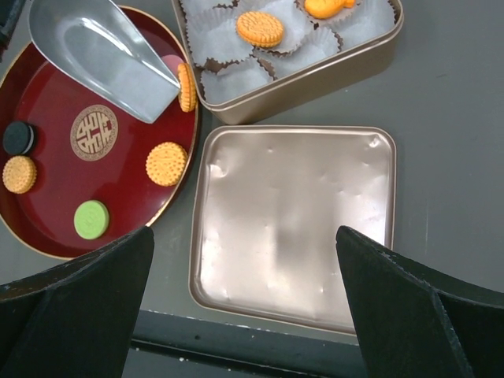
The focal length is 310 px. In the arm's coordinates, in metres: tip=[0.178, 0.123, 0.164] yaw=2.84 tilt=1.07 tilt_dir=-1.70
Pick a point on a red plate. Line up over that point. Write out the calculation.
Red plate: pixel (91, 150)
Going straight down, the gripper lands at: (292, 239)
Error right in the picture ≈ -0.242 m
Error up in the picture ≈ 0.106 m
Picture right, in the arm's axes = (cos(yaw), sin(yaw)) = (cos(2.84), sin(2.84)) = (-0.955, 0.297)
Picture up, in the arm's axes = (-sin(yaw), cos(yaw)) = (-0.297, -0.955)
Move = error right × picture right + error up × picture up = -0.242 × (-0.955, 0.297) + 0.106 × (-0.297, -0.955) = (0.200, -0.173) m
Goal = tip + move = (0.178, 0.123) + (0.200, -0.173) = (0.378, -0.050) m
Distance to move = √(0.200² + (-0.173)²) = 0.264 m
Lined up before the move (within 0.02 m)? 0.264 ≥ 0.02, so no
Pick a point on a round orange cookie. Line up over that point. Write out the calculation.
Round orange cookie: pixel (260, 27)
Going straight down, the gripper lands at: (292, 239)
Error right in the picture ≈ -0.025 m
Error up in the picture ≈ 0.211 m
Picture right, in the arm's axes = (cos(yaw), sin(yaw)) = (cos(2.84), sin(2.84)) = (-0.955, 0.297)
Picture up, in the arm's axes = (-sin(yaw), cos(yaw)) = (-0.297, -0.955)
Move = error right × picture right + error up × picture up = -0.025 × (-0.955, 0.297) + 0.211 × (-0.297, -0.955) = (-0.039, -0.209) m
Goal = tip + move = (0.178, 0.123) + (-0.039, -0.209) = (0.139, -0.086) m
Distance to move = √((-0.039)² + (-0.209)²) = 0.213 m
Lined up before the move (within 0.02 m)? 0.213 ≥ 0.02, so no
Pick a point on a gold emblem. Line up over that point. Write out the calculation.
Gold emblem: pixel (93, 134)
Going straight down, the gripper lands at: (292, 239)
Error right in the picture ≈ -0.242 m
Error up in the picture ≈ 0.126 m
Picture right, in the arm's axes = (cos(yaw), sin(yaw)) = (cos(2.84), sin(2.84)) = (-0.955, 0.297)
Picture up, in the arm's axes = (-sin(yaw), cos(yaw)) = (-0.297, -0.955)
Move = error right × picture right + error up × picture up = -0.242 × (-0.955, 0.297) + 0.126 × (-0.297, -0.955) = (0.194, -0.192) m
Goal = tip + move = (0.178, 0.123) + (0.194, -0.192) = (0.372, -0.069) m
Distance to move = √(0.194² + (-0.192)²) = 0.273 m
Lined up before the move (within 0.02 m)? 0.273 ≥ 0.02, so no
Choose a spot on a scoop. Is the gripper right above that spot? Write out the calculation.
Scoop: pixel (88, 38)
Going straight down, the gripper lands at: (292, 239)
Error right in the picture ≈ -0.180 m
Error up in the picture ≈ 0.187 m
Picture right, in the arm's axes = (cos(yaw), sin(yaw)) = (cos(2.84), sin(2.84)) = (-0.955, 0.297)
Picture up, in the arm's axes = (-sin(yaw), cos(yaw)) = (-0.297, -0.955)
Move = error right × picture right + error up × picture up = -0.180 × (-0.955, 0.297) + 0.187 × (-0.297, -0.955) = (0.116, -0.232) m
Goal = tip + move = (0.178, 0.123) + (0.116, -0.232) = (0.294, -0.109) m
Distance to move = √(0.116² + (-0.232)²) = 0.259 m
Lined up (within 0.02 m)? 0.259 ≥ 0.02, so no
